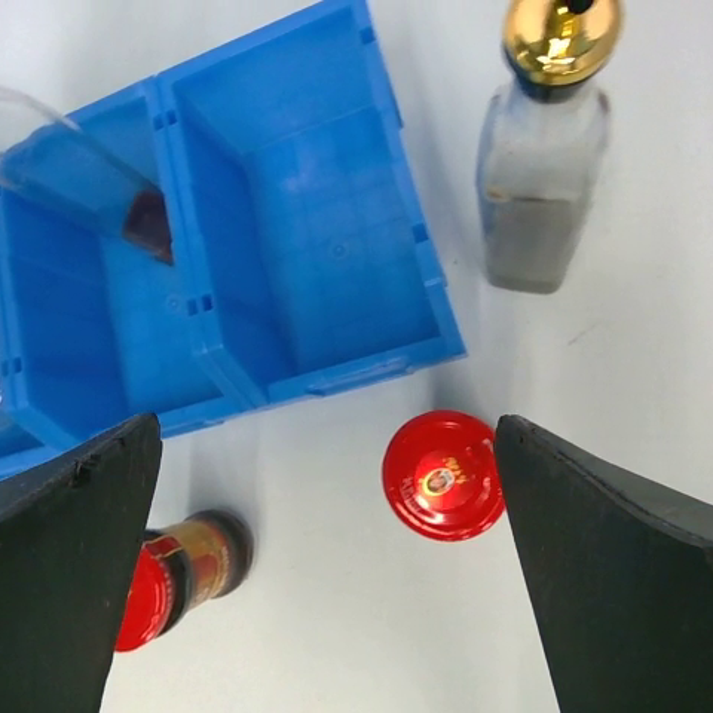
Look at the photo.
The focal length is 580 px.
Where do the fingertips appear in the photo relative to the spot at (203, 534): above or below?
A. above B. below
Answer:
A
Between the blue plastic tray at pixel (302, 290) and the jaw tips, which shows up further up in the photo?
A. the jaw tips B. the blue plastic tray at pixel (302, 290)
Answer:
B
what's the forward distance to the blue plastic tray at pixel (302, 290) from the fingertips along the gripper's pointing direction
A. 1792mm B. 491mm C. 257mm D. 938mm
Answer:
C
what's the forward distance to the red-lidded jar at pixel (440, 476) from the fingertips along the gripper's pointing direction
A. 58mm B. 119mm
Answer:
A
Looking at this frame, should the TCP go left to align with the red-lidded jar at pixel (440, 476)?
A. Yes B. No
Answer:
B
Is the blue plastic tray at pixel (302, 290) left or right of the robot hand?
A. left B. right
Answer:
A
